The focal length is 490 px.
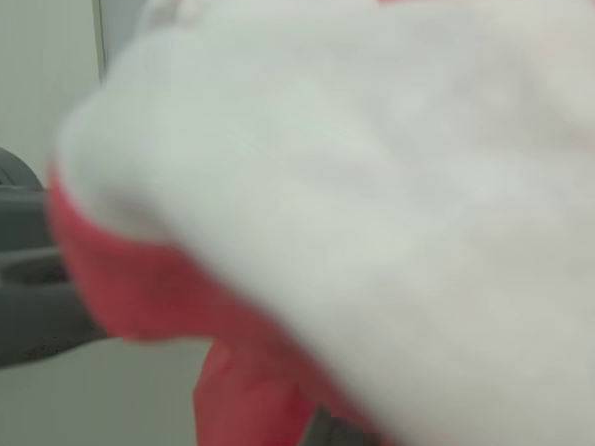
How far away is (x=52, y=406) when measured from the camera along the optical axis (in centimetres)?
86.8

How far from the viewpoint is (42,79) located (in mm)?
759

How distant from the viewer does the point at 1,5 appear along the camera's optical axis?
69.0 centimetres

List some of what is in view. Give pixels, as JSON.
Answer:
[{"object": "cloth", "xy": [588, 258]}]

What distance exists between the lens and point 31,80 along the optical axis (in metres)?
0.745

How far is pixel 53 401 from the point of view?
0.881m

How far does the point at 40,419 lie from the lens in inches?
33.21

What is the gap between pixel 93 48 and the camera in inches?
34.02

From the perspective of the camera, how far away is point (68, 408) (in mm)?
861

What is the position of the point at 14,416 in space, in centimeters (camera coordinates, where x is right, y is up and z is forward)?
(-43.5, -30.4, 85.1)
